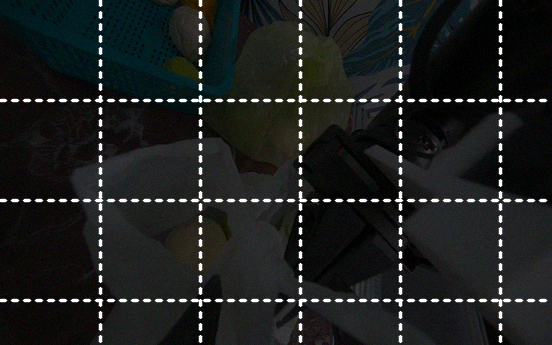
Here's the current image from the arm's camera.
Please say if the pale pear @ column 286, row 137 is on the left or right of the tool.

right

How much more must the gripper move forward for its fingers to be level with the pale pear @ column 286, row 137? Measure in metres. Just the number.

0.287

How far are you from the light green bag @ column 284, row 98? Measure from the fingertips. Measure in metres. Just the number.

0.276

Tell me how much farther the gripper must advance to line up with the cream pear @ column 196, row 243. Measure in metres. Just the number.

0.104

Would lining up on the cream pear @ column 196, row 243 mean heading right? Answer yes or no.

No.

